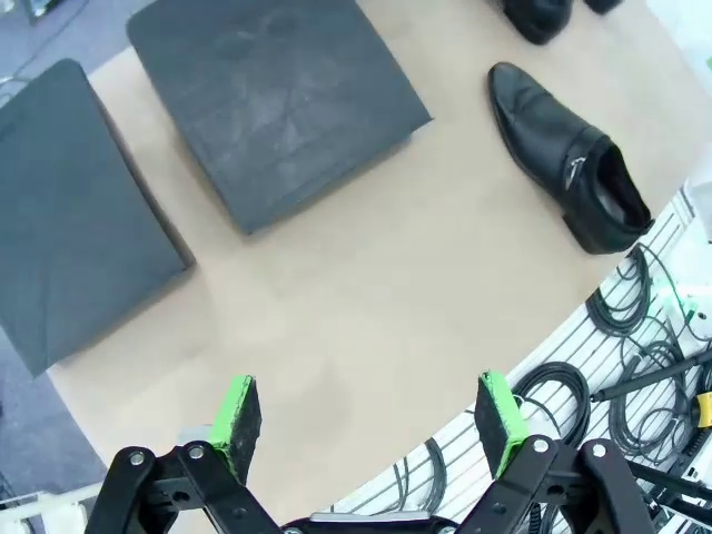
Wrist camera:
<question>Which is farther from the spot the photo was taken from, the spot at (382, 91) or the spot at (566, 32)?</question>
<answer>I think the spot at (566, 32).</answer>
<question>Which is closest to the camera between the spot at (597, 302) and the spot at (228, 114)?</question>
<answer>The closer one is the spot at (228, 114).</answer>
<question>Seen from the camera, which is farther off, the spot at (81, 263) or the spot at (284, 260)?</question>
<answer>Looks like the spot at (284, 260).</answer>
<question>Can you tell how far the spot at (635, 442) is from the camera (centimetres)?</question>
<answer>Maybe 59.1 centimeters.</answer>
